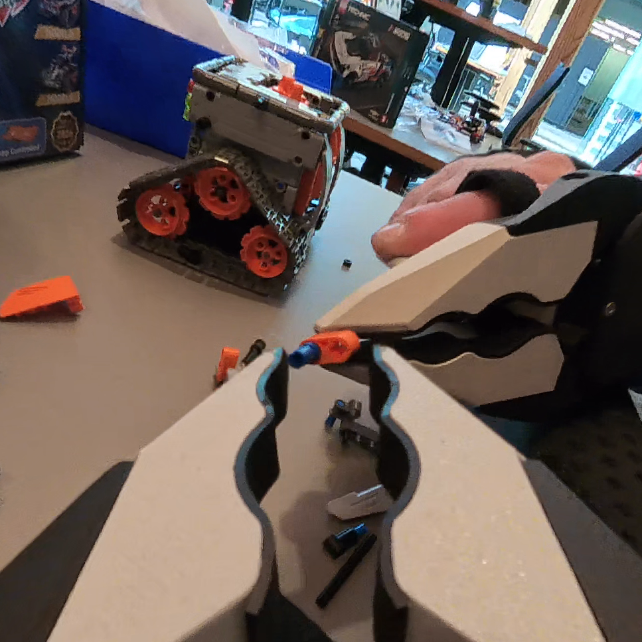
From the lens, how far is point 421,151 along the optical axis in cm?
167.7

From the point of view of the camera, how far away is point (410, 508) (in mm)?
80

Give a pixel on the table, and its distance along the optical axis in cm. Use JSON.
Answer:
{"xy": [50, 220], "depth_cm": 38.2}

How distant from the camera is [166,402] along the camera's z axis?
0.27m

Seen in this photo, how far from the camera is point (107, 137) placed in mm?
553

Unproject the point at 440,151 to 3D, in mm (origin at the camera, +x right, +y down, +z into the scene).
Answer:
(377, -506, 1792)

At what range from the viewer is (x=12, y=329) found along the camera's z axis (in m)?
0.28

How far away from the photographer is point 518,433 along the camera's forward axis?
1.131 ft

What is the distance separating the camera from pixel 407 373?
11.8cm

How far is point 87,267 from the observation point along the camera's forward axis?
13.74 inches
